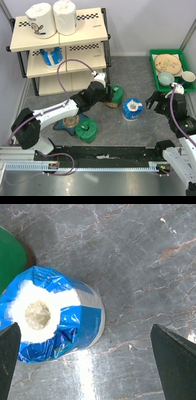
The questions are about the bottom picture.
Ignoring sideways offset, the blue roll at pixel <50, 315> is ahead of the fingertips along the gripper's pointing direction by 7 cm.
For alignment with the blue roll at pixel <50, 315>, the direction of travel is left.
